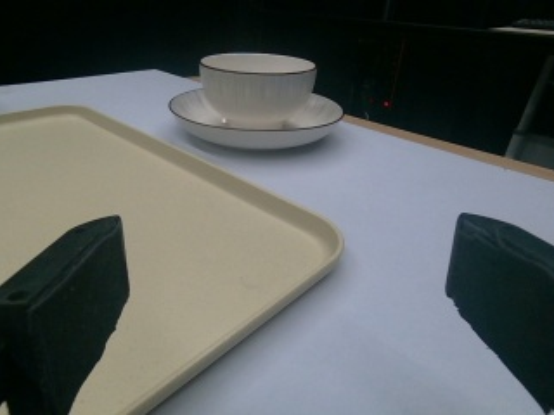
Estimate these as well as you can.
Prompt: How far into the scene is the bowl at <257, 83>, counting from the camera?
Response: ~13.1 inches

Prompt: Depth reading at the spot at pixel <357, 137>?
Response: ~16.7 inches

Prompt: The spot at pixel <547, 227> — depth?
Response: ~11.0 inches

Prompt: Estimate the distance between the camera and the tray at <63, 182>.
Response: ~10.8 inches

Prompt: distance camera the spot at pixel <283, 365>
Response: ~6.2 inches

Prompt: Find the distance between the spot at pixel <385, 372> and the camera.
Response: ~6.3 inches

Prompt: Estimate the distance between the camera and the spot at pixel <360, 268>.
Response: ~8.7 inches

